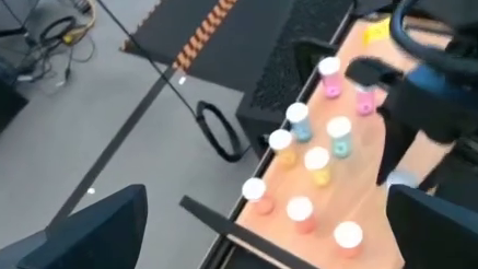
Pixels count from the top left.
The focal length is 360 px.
Question: How far away is the white cap at (299, 207) from the hand's fingertips?
Answer: Approximately 28.6 cm.

Question: how far do I still have to push forward to be even with the pink bottle at (328, 67)
Answer: Estimated 37.9 cm.

Question: In order to align with the pink bottle at (328, 67), should the arm translate left or right?
Answer: Right, I think.

